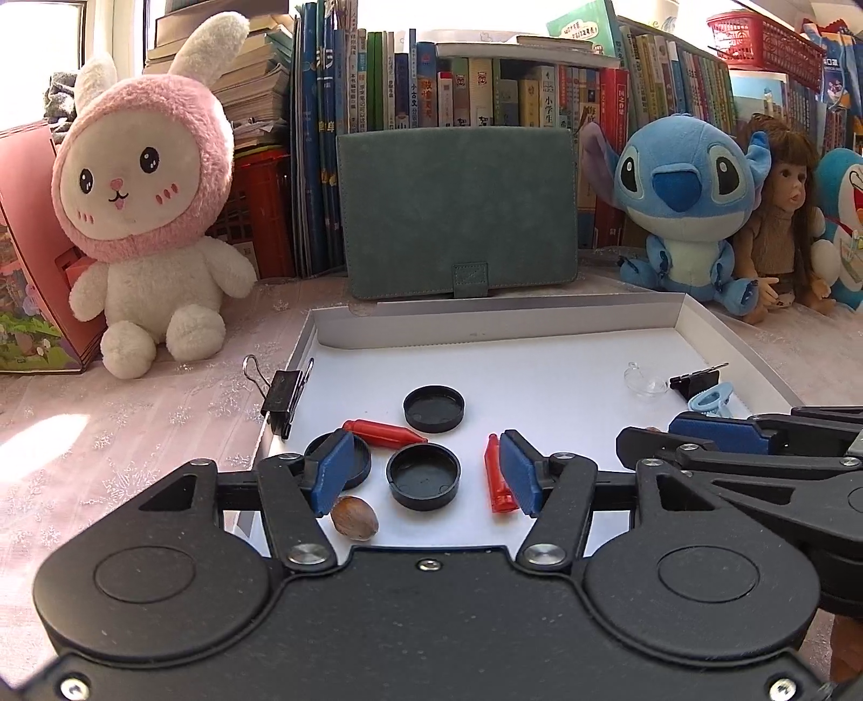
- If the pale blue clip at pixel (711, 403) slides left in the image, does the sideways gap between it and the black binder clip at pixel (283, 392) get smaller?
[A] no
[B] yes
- [B] yes
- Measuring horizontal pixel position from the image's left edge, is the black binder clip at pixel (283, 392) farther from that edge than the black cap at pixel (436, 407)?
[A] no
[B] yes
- [A] no
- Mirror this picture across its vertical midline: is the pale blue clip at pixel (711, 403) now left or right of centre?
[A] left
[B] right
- [A] left
